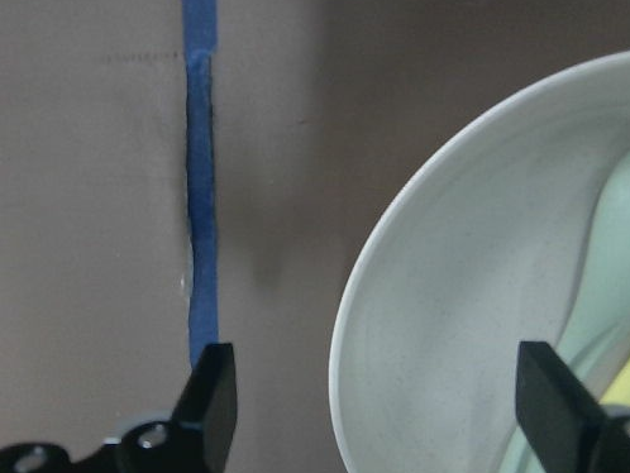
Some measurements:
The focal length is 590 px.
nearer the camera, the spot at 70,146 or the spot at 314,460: spot at 70,146
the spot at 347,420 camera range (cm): 20
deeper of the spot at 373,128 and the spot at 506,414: spot at 506,414
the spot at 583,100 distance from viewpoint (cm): 18
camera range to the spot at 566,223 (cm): 21
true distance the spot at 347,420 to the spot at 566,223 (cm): 10
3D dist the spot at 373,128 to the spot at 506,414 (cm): 12
